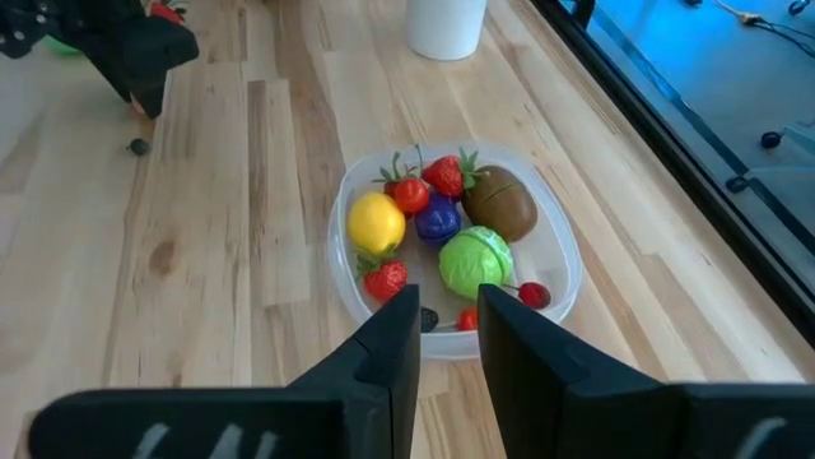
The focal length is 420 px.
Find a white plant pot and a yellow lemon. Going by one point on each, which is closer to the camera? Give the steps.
White plant pot: at (446, 21), depth ≈ 47.4 cm
Yellow lemon: at (375, 216), depth ≈ 30.7 cm
Compare the depths: 30.7 < 47.4
Closer to the camera: yellow lemon
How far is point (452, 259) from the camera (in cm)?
29.5
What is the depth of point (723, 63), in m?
2.43
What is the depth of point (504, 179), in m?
0.32
